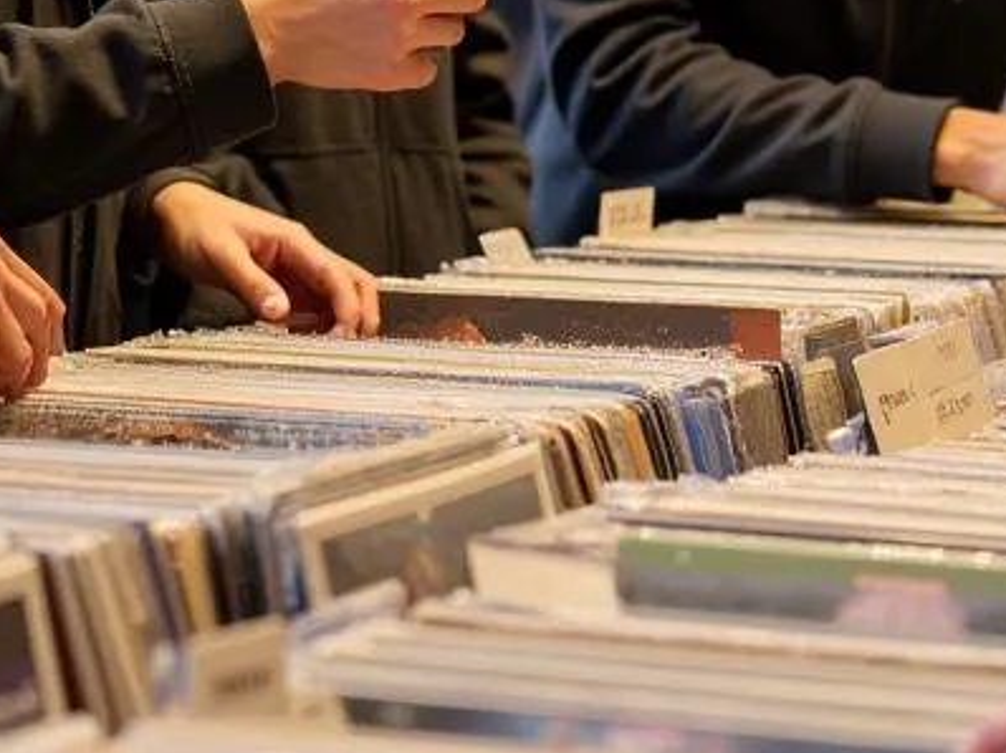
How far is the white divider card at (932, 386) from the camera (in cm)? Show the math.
Edge pixels: (860, 397), (985, 368)
Actual span ≈ 7.1 cm
Apparent span = sqrt((985 - 860)^2 + (397 - 368)^2) = 128 px
Focal length ≈ 3800 px
Distance from the camera = focal length * actual span / apparent span = 3800 * 7.1 / 128 = 210.8 cm
